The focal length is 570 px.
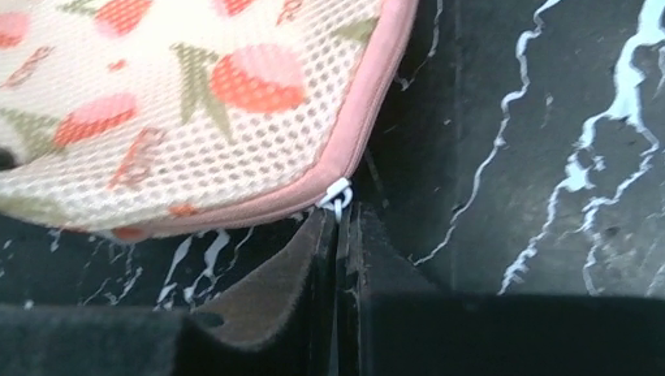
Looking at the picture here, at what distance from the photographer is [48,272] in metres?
0.26

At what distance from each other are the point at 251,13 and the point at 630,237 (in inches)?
5.35

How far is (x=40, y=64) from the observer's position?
0.17 metres

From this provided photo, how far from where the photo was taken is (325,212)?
134 millimetres

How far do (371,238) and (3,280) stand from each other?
0.23 m

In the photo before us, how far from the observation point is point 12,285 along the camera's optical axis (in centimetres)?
27.1

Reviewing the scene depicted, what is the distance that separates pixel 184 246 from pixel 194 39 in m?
0.10

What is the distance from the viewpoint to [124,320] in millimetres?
34

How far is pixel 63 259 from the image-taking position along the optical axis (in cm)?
26.2

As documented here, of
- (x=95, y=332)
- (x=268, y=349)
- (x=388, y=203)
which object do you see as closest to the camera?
(x=95, y=332)

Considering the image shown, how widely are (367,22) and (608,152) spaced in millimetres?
95

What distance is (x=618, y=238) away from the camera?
6.93 inches

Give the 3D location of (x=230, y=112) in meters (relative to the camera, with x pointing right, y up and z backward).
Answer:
(-0.025, 0.019, -0.143)

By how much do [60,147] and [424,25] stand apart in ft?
0.45

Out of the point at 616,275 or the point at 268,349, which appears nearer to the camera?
the point at 268,349

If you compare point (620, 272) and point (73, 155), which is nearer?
point (73, 155)

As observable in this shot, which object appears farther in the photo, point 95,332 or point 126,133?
point 126,133

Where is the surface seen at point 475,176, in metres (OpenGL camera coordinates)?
(0.051, 0.004, -0.197)

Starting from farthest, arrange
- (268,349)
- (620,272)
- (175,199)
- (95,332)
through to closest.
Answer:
(620,272) → (175,199) → (268,349) → (95,332)

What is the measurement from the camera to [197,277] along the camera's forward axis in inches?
9.19

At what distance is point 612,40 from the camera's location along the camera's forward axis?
18.8 cm

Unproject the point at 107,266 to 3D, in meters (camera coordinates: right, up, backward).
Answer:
(-0.096, -0.033, -0.252)

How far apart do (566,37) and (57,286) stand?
236 millimetres
